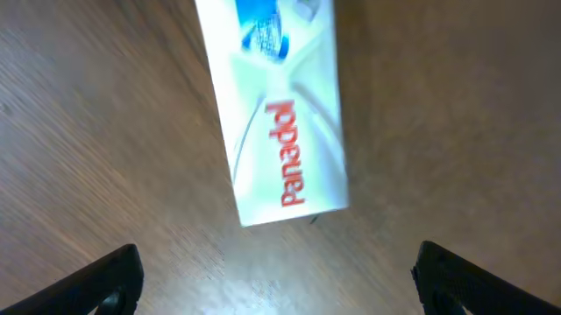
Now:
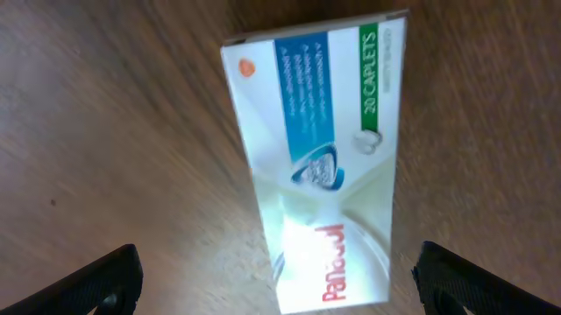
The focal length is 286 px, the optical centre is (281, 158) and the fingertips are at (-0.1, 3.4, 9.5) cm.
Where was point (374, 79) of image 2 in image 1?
out of view
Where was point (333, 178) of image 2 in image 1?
[280, 46]
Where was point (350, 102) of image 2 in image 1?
out of view
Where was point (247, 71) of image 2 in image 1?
out of view
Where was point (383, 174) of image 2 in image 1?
[324, 43]
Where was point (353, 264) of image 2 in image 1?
[307, 154]
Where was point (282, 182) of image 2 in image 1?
[233, 48]
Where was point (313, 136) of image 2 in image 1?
[257, 2]
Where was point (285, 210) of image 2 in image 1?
[237, 82]
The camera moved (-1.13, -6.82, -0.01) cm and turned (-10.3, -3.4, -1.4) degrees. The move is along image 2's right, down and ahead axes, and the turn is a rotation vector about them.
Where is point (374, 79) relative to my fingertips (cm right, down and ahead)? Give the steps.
In image 1: out of view, so can't triangulate
Estimated depth ≈ 8.4 cm
Right of the camera = (x − centre x) × depth ÷ focal length = (374 − 281) × 8.4 ÷ 286 = 2.7 cm
Down from the camera = (y − centre y) × depth ÷ focal length = (79 − 158) × 8.4 ÷ 286 = -2.3 cm
From the fingertips = (right, down, depth) − fingertips = (2.7, -2.3, 8.4) − (-0.1, 3.4, 9.5) = (2.8, -5.7, -1.1) cm
Between the fingers? no
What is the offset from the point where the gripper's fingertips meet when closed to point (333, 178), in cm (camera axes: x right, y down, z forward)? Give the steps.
In image 1: (280, 46)
Lens distortion: small
Corrected for the turn = (280, 46) rotated by (10.3, 3.4, 1.4) degrees = (301, -19)
Parallax in y = -19 − 178 = -197 px
Pixels from centre = -19 − 158 = -177 px
Depth = (focal length × move down − pixels from centre × move ahead) ÷ parallax = (286 × (-6.82) − (-177) × (-0.01)) ÷ (-197) = (-1950.52 − 1.77) ÷ (-197) = -1952.29 ÷ (-197) = 9.9 cm
Right of the camera = (x − centre x) × depth ÷ focal length = (333 − 281) × 9.9 ÷ 286 = 1.8 cm
Down from the camera = (y − centre y) × depth ÷ focal length = (178 − 158) × 9.9 ÷ 286 = 0.7 cm
From the fingertips = (right, down, depth) − fingertips = (1.8, 0.7, 9.9) − (-0.1, 3.4, 9.5) = (1.9, -2.7, 0.4) cm
Between the fingers? no
